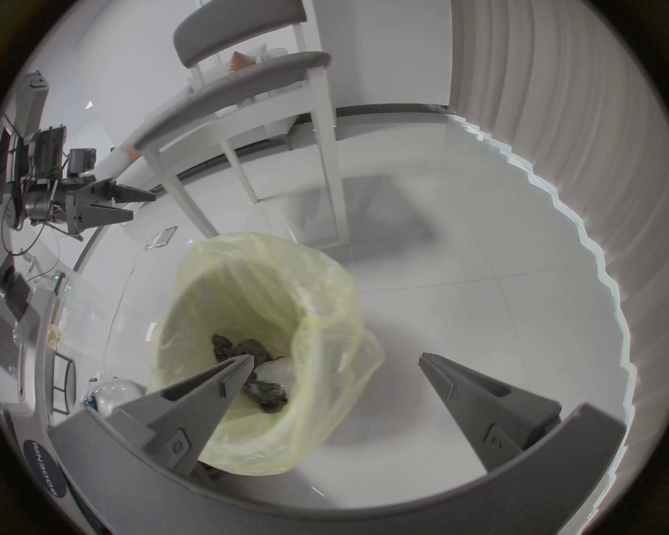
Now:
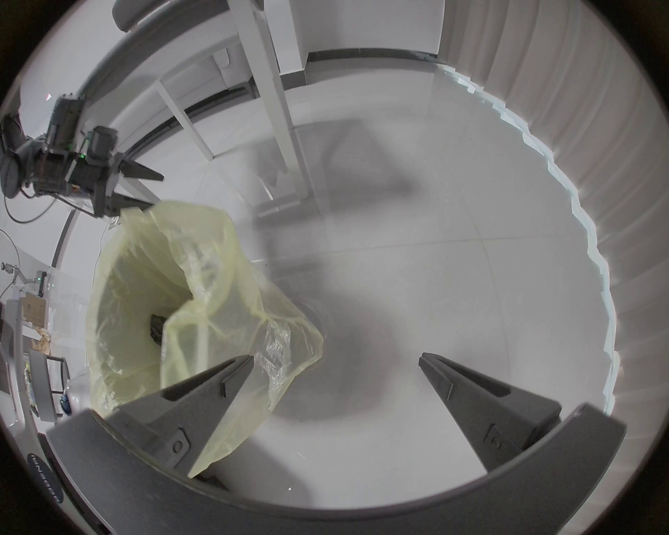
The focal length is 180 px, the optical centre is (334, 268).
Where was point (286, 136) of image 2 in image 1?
[339, 194]
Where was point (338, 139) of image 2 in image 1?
[370, 193]
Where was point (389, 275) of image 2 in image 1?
[420, 311]
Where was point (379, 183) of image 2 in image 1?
[408, 232]
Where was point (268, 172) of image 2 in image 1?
[310, 219]
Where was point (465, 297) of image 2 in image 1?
[486, 328]
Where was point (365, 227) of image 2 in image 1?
[398, 270]
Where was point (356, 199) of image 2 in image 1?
[390, 246]
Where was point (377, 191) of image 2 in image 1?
[406, 240]
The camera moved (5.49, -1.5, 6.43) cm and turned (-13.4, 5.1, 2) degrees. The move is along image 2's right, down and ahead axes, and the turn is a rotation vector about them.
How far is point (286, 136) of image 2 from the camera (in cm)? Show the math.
Same point in image 1: (339, 194)
Lens distortion: too large to triangulate
Estimated depth ≈ 26.7 cm
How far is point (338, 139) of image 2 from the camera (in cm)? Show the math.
Same point in image 1: (370, 193)
Lens distortion: too large to triangulate
Estimated depth ≈ 50.1 cm
